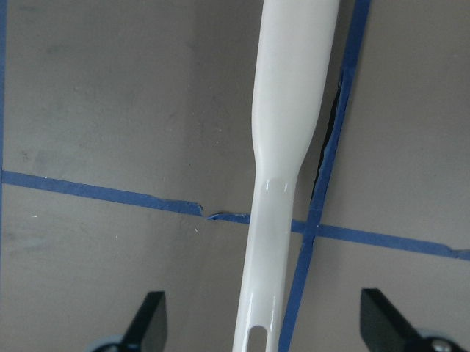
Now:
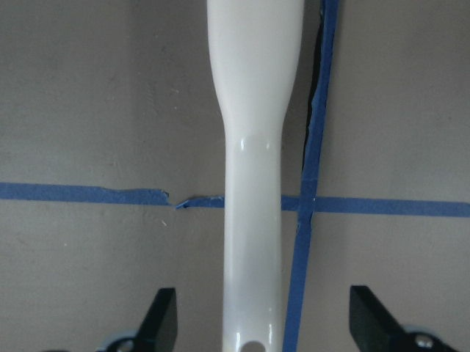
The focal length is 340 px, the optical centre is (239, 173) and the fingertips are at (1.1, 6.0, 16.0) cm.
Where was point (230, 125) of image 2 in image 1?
[260, 168]
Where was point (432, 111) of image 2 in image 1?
[421, 168]
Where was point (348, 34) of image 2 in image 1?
[358, 102]
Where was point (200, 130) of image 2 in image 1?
[234, 161]
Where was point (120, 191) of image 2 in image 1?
[165, 200]
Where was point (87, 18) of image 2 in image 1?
[160, 69]
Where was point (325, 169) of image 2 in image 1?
[329, 203]
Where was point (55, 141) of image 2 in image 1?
[122, 156]
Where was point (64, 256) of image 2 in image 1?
[114, 245]
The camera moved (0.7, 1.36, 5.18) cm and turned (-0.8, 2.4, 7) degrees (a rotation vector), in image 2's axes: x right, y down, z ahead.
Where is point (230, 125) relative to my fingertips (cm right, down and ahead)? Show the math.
In image 1: (260, 168)
Lens distortion: small
With the camera's turn undone = (260, 168) rotated by (0.8, -2.4, -7) degrees = (245, 162)
Shift in y = 162 - 125 = 37 px
Pixels from centre = 162 - 173 = -11 px
Depth = (focal length · move down - pixels from centre · move ahead) / shift = (340 · 1.36 - (-11) · 5.18) / 37 = (462.4 - (-56.98)) / 37 = 519.38 / 37 = 14.0 cm
Right of the camera = (x - centre x) · depth / focal length = (230 - 239) · 14.0 / 340 = -0.4 cm
Down from the camera = (y - centre y) · depth / focal length = (125 - 173) · 14.0 / 340 = -2.0 cm
From the fingertips = (right, down, depth) - fingertips = (-0.4, -2.0, 14.0) - (1.1, 6.0, 16.0) = (-1.5, -8.0, -2.0) cm
Would closing now pinch that exact spot? no
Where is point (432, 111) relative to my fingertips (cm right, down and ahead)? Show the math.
In image 1: (421, 168)
Lens distortion: small
With the camera's turn undone = (421, 168) rotated by (0.8, -2.4, -7) degrees = (401, 143)
Shift in y = 143 - 111 = 32 px
Pixels from centre = 143 - 173 = -30 px
Depth = (focal length · move down - pixels from centre · move ahead) / shift = (340 · 1.36 - (-30) · 5.18) / 32 = (462.4 - (-155.4)) / 32 = 617.8 / 32 = 19.3 cm
Right of the camera = (x - centre x) · depth / focal length = (432 - 239) · 19.3 / 340 = 11.0 cm
Down from the camera = (y - centre y) · depth / focal length = (111 - 173) · 19.3 / 340 = -3.5 cm
From the fingertips = (right, down, depth) - fingertips = (11.0, -3.5, 19.3) - (1.1, 6.0, 16.0) = (9.9, -9.5, 3.3) cm
Would closing now pinch that exact spot? no
